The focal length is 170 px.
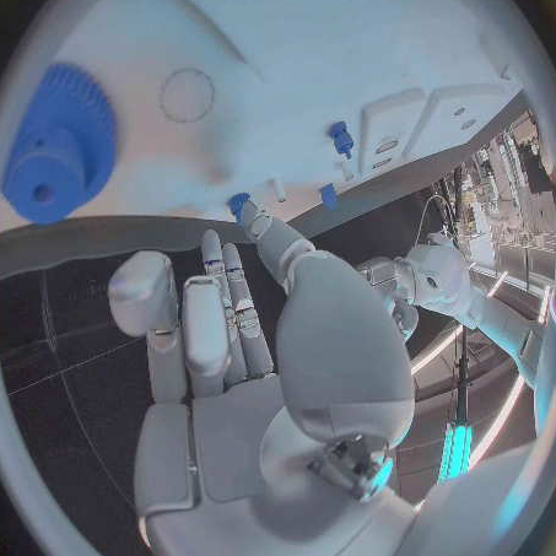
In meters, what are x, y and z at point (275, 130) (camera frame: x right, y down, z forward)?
(-0.002, -0.075, 0.090)

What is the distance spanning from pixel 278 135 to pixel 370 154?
105mm

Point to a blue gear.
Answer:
[57,146]

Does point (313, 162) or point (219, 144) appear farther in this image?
point (313, 162)

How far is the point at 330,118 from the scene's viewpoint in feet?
0.298

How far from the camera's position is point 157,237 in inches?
6.02

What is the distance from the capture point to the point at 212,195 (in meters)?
0.132

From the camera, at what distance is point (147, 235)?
13.6cm

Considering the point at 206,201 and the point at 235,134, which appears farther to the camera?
the point at 206,201

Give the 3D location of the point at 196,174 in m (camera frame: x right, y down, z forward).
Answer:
(-0.056, -0.057, 0.098)

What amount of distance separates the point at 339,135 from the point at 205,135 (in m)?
0.092

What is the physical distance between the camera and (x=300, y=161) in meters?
0.134

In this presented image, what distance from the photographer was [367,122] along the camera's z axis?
9.2 cm

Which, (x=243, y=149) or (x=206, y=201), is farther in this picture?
(x=206, y=201)

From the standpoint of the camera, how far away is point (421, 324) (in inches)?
39.13

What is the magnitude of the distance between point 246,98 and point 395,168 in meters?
0.271

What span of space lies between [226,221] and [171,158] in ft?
0.418

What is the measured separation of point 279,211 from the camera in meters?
0.248
